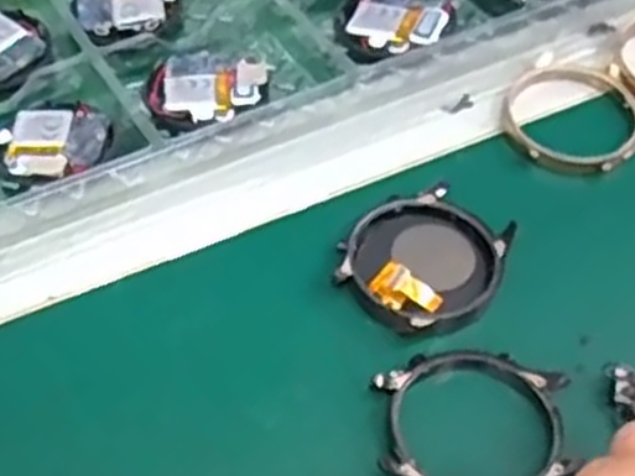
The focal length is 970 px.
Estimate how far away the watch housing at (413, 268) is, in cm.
29.3
